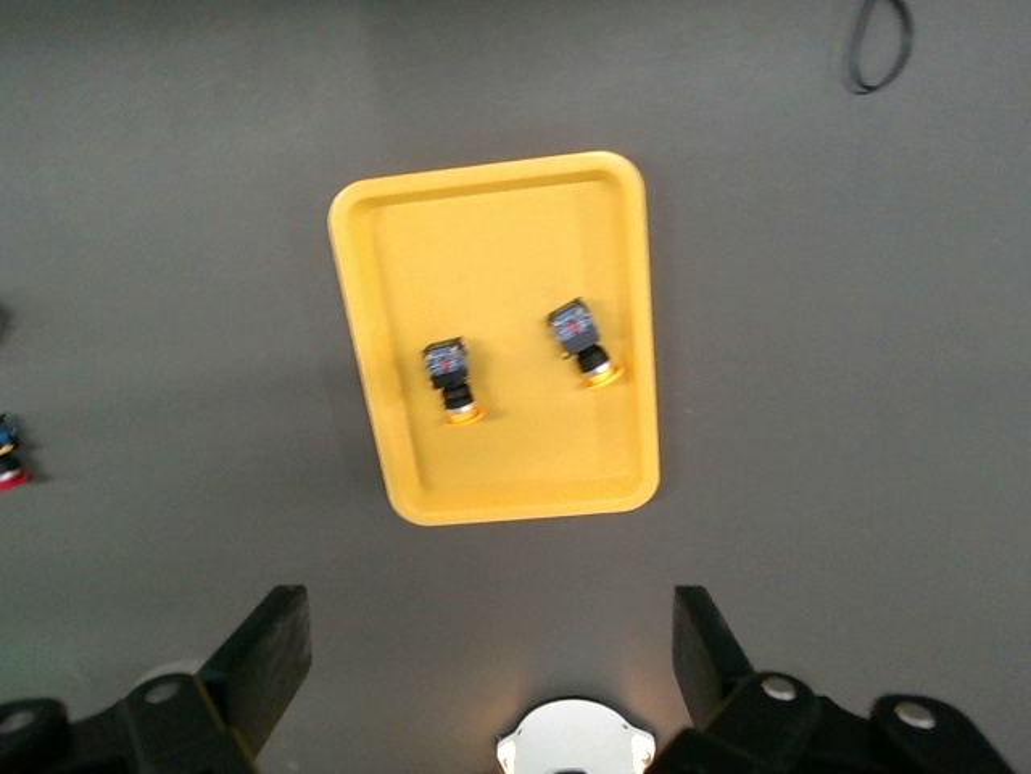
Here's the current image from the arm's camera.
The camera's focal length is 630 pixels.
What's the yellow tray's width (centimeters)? 27 centimetres
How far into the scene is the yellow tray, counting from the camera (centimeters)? 56 centimetres
